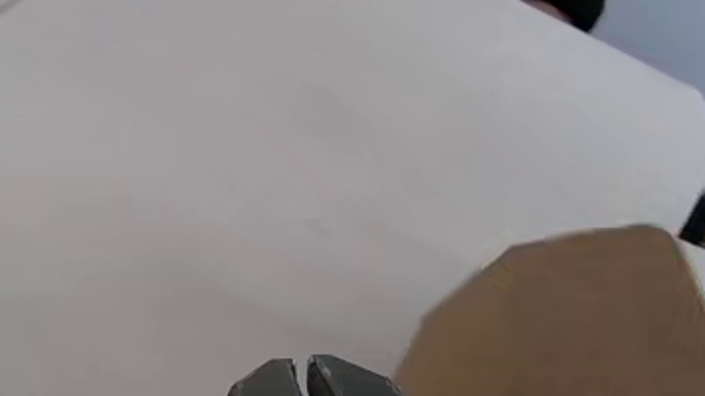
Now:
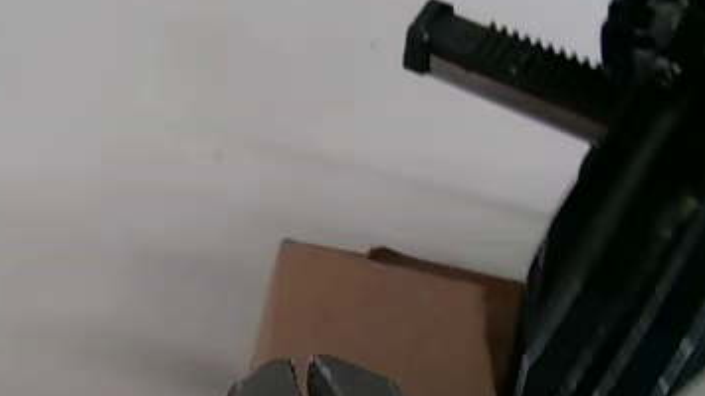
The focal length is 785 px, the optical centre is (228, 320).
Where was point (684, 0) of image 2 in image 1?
out of view
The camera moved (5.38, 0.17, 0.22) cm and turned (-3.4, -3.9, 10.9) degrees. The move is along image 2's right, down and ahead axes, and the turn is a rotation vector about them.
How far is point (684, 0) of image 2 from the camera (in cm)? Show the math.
Match in image 1: out of view, so can't triangulate
Estimated depth ≈ 11.4 cm
